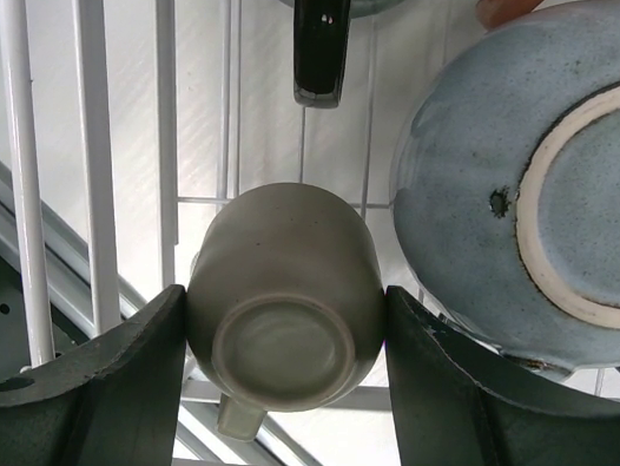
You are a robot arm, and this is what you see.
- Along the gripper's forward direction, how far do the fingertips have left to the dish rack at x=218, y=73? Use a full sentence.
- The approach depth from the fingertips to the dish rack at x=218, y=73 is about 123mm.
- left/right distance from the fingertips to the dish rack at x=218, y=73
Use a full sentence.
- Compared with the fingertips, the dish rack at x=218, y=73 sits off to the side by 36mm left.
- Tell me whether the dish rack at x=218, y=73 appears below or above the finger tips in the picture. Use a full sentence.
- The dish rack at x=218, y=73 appears above the finger tips in the picture.
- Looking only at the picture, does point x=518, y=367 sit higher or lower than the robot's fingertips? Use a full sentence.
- In the picture, point x=518, y=367 appears lower than the robot's fingertips.
